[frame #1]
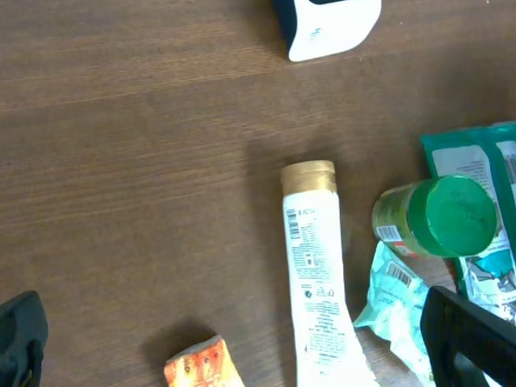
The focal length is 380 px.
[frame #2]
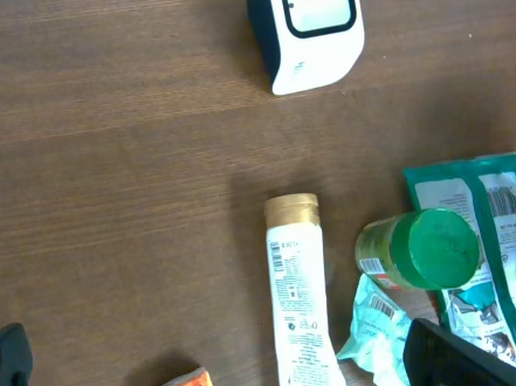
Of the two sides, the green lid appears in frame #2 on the right.
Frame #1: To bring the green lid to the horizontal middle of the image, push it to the left.
